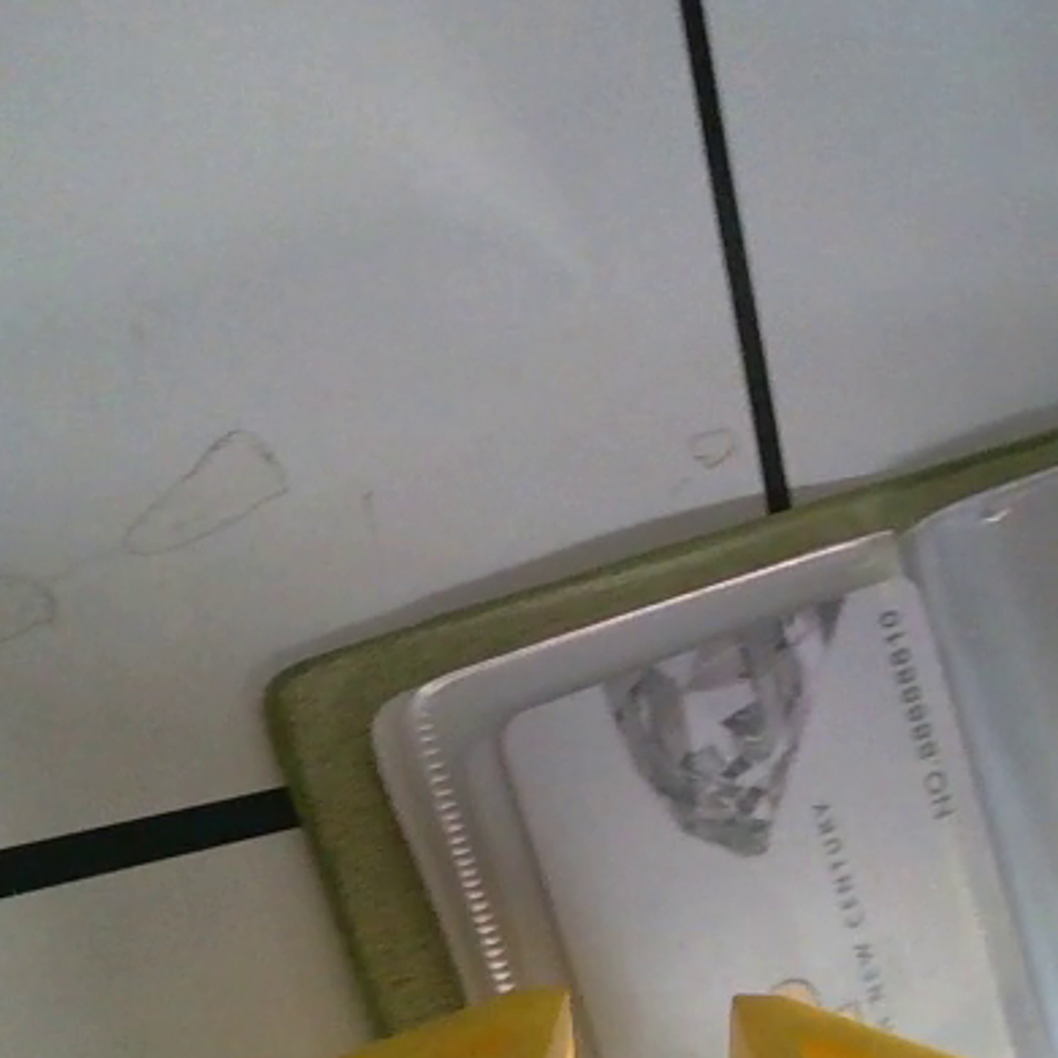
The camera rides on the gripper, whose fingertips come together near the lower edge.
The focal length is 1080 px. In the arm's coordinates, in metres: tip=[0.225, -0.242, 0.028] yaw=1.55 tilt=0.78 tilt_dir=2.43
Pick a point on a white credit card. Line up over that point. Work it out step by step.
White credit card: pixel (774, 866)
Where the gripper would land: (568, 1013)
Offset right in the image ≈ 0.022 m
Offset up in the image ≈ 0.013 m
Image right, in the arm's axes = (cos(yaw), sin(yaw)) = (cos(1.55), sin(1.55)) = (0.021, 1.000)
Image up, in the arm's axes = (-sin(yaw), cos(yaw)) = (-1.000, 0.021)
Move = offset right × image right + offset up × image up = 0.022 × (0.021, 1.000) + 0.013 × (-1.000, 0.021) = (-0.013, 0.022) m
Target = tip + move = (0.225, -0.242) + (-0.013, 0.022) = (0.212, -0.220) m
Distance to move = √((-0.013)² + 0.022²) = 0.026 m
Lined up before the move (within 0.02 m)? 0.026 ≥ 0.02, so no
